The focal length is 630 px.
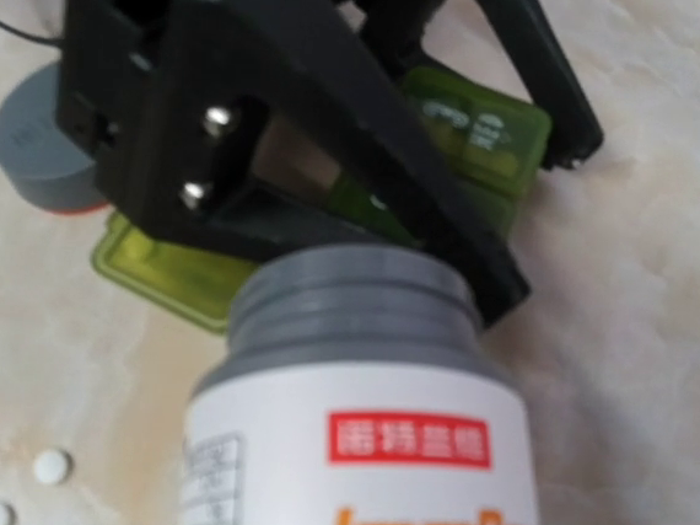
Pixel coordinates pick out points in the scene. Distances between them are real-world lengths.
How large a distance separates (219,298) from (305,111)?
0.051 meters

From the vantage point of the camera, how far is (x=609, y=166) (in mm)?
176

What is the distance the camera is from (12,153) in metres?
0.164

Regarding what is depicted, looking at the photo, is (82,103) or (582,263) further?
(582,263)

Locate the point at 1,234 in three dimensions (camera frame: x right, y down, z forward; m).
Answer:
(-0.104, -0.008, 0.172)

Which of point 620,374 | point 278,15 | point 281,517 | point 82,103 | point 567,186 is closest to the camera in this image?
point 281,517

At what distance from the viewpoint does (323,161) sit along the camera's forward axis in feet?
0.590

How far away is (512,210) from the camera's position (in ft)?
0.462

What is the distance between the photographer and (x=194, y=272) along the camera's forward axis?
13.4 cm

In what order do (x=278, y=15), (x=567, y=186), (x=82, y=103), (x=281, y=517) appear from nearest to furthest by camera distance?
(x=281, y=517), (x=278, y=15), (x=82, y=103), (x=567, y=186)

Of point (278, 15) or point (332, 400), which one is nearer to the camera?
point (332, 400)

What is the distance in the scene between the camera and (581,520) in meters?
0.127

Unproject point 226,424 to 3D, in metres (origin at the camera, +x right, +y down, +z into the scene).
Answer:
(-0.015, 0.019, 0.073)

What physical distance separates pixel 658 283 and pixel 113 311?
0.144 metres

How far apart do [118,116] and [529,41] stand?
101mm

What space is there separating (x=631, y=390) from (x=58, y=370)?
142mm

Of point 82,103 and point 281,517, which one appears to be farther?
point 82,103

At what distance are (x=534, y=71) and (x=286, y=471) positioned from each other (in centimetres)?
12.7

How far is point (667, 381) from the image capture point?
5.60 inches

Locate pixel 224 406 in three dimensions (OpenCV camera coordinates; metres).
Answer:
(-0.015, 0.017, 0.074)

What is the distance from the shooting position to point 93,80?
112 millimetres

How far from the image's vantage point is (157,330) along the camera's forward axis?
0.508ft
